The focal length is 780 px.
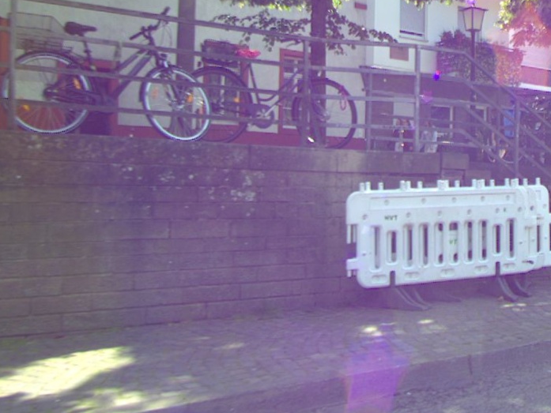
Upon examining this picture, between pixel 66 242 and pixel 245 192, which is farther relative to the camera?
pixel 245 192

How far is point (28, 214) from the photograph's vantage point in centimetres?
610

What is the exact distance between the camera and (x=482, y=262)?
7286 mm

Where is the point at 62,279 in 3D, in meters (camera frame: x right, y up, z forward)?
(-1.55, -0.51, 6.21)

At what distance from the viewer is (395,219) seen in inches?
275

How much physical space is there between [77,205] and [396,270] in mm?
2709

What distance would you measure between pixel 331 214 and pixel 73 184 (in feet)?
7.36

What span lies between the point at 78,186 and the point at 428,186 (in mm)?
3003

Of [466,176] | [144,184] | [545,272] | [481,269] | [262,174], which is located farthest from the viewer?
[545,272]

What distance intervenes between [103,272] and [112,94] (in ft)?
4.95

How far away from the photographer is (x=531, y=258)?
24.7ft

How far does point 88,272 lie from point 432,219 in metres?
2.98

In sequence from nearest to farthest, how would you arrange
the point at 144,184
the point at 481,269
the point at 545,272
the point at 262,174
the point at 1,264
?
the point at 1,264, the point at 144,184, the point at 262,174, the point at 481,269, the point at 545,272

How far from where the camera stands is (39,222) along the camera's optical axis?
614 cm

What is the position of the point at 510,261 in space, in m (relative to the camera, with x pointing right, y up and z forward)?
(2.30, -0.53, 7.46)

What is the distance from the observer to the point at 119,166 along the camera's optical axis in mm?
6364

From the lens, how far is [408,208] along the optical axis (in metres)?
7.01

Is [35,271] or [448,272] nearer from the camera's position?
[35,271]

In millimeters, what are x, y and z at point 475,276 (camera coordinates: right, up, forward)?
(2064, -702, 7925)

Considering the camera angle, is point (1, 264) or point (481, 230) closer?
point (1, 264)

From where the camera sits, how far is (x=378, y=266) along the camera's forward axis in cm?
699

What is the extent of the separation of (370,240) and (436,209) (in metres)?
0.73

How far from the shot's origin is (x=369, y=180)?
6.95m
